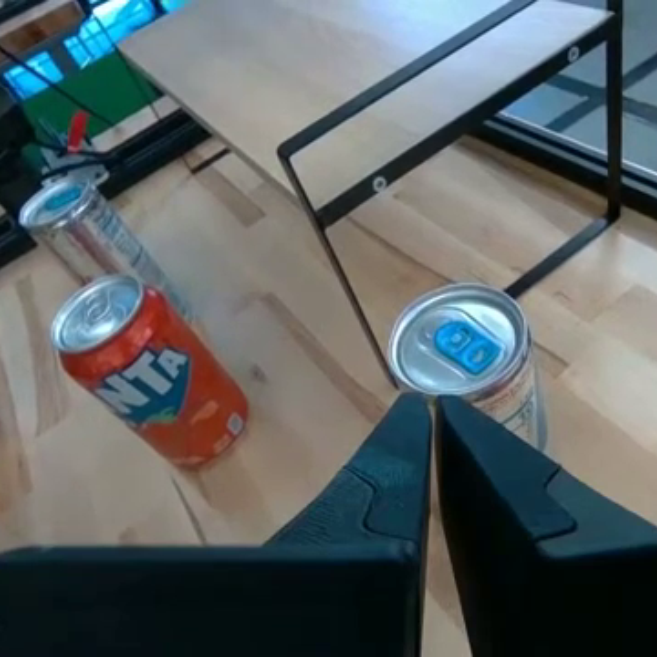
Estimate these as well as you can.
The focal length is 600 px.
Input: If the robot kept only the left half of the image, would the white canned beverage near (458,340) still be visible?
Output: no
Input: Using only one horizontal arrow key, which one, right or left, walks a crosshair from the white canned beverage near (458,340) onto the Fanta can near (130,349)?
Output: left
